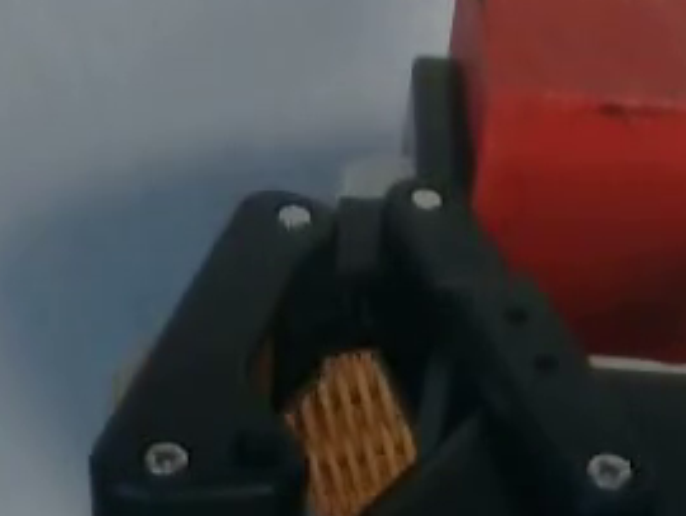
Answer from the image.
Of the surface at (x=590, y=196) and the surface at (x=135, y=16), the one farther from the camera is the surface at (x=135, y=16).
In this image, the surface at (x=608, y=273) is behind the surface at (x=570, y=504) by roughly 6.7 cm.
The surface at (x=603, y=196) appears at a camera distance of 19.2 cm.
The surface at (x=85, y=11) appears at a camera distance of 35.4 cm.
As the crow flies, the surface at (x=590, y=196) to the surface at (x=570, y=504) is 6.8 cm.
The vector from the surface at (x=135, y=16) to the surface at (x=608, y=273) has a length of 18.6 cm.
